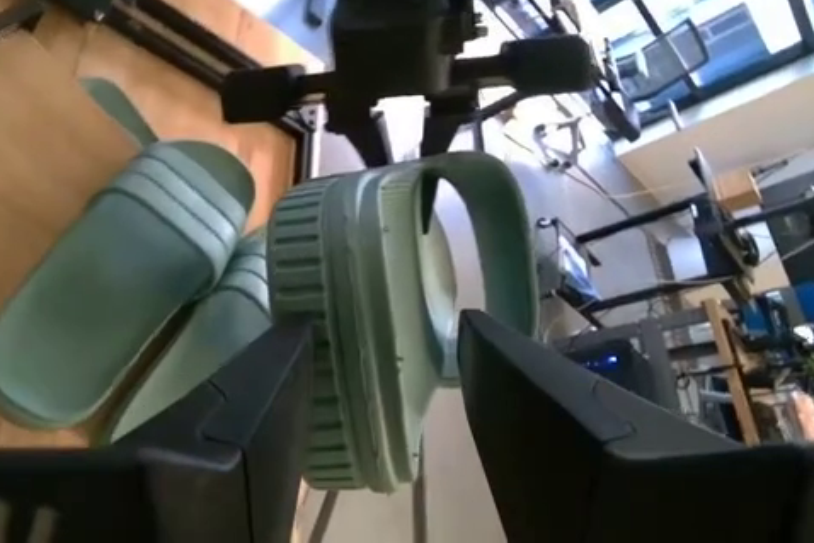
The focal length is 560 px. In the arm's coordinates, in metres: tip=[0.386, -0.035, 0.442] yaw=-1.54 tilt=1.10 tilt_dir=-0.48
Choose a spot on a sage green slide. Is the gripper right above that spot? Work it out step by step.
Sage green slide: pixel (373, 322)
Spot straight below the gripper: (377, 337)
Gap right in the image ≈ -0.001 m
Gap up in the image ≈ 0.004 m
Image right, in the arm's axes = (cos(yaw), sin(yaw)) = (cos(-1.54), sin(-1.54)) = (0.031, -1.000)
Image up, in the arm's axes = (-sin(yaw), cos(yaw)) = (1.000, 0.031)
Move = gap right * image right + gap up * image up = -0.001 * (0.031, -1.000) + 0.004 * (1.000, 0.031) = (0.004, 0.001) m
Goal = tip + move = (0.386, -0.035) + (0.004, 0.001) = (0.390, -0.034) m
Distance to move = sqrt(0.004^2 + 0.001^2) = 0.004 m
Lined up (within 0.02 m)? 0.004 < 0.02, so yes
